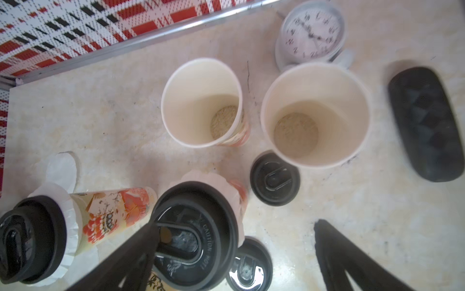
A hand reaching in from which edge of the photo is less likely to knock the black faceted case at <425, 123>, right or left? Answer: left
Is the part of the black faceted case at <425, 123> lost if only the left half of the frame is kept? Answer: yes
